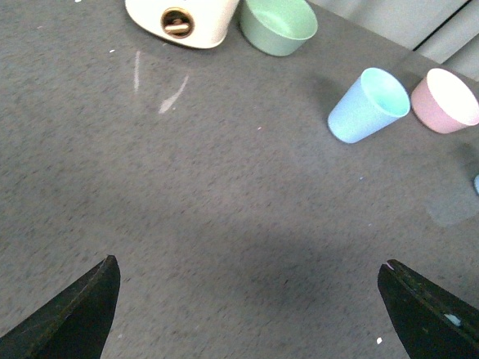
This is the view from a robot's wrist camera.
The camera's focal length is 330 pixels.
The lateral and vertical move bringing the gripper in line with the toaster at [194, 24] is three centimetres to the left and six centimetres up.
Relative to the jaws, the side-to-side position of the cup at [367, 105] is seventeen centimetres to the right.
